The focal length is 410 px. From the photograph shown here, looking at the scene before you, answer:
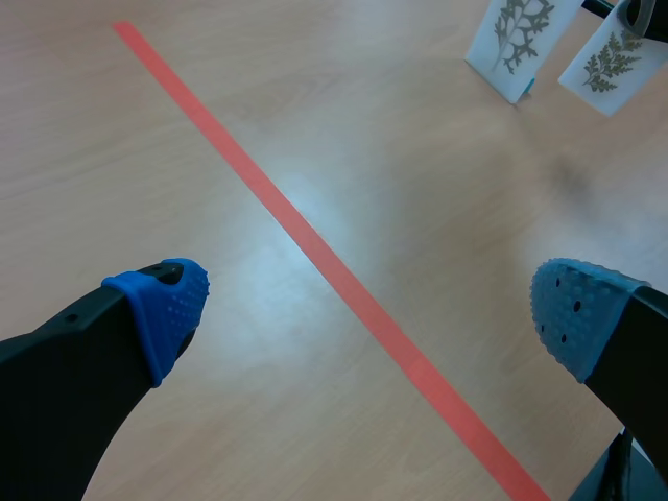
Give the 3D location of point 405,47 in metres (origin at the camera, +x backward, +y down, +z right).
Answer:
(-0.452, -0.234, 0.075)

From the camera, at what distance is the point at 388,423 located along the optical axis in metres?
0.264

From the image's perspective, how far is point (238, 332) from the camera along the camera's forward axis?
11.09 inches

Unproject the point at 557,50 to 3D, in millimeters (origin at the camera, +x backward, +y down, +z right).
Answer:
(-486, -249, 263)

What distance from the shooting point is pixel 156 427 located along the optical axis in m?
0.247

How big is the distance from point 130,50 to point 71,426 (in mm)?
436

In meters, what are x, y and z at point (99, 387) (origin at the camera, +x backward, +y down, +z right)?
(-0.076, 0.024, -0.045)

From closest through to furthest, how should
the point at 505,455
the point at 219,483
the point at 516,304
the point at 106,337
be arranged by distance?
the point at 106,337 < the point at 219,483 < the point at 505,455 < the point at 516,304

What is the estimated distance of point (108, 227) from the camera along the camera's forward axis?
30.8 centimetres

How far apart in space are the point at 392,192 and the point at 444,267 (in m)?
0.080

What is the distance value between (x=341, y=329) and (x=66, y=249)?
20.8cm

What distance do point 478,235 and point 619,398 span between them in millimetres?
269

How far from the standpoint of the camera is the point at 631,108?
1.485 feet

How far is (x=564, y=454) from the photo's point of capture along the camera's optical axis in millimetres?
267

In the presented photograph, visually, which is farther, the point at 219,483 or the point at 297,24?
the point at 297,24

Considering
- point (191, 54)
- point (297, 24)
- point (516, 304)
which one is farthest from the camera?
point (297, 24)

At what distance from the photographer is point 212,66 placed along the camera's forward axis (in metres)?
0.403

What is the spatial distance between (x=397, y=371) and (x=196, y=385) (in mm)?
132

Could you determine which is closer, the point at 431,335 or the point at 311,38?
the point at 431,335

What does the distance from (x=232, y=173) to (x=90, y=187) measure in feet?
0.364

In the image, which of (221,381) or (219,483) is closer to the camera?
(219,483)

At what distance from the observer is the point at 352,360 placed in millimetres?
281

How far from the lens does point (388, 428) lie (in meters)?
0.262
